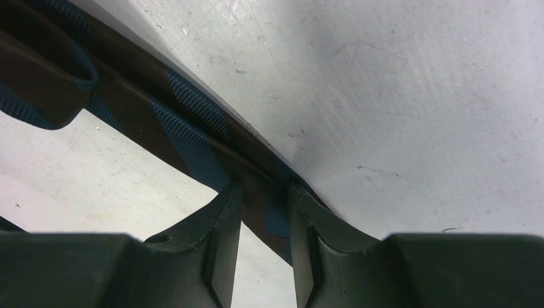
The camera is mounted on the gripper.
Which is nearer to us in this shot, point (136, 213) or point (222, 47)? Point (222, 47) is closer to the camera.
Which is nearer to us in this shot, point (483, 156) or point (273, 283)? Point (483, 156) is closer.
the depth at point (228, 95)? Around 0.122 m.
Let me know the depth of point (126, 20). 0.108 m or so.
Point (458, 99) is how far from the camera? That's 0.105 m.
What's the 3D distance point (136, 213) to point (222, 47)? Roughly 0.145 m in a straight line.
